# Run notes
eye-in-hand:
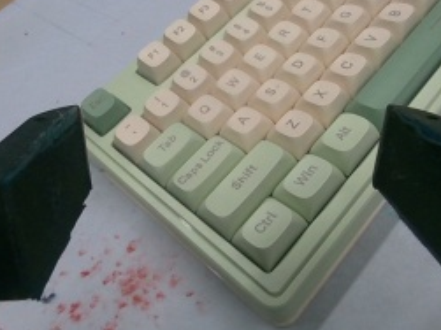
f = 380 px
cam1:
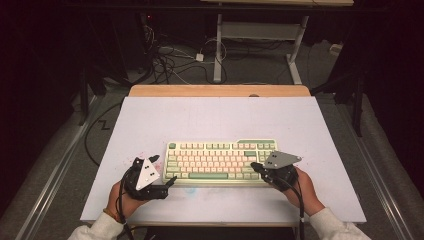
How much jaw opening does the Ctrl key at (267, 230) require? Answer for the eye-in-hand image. 21 millimetres.
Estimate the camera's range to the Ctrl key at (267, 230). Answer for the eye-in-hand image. 132 millimetres.
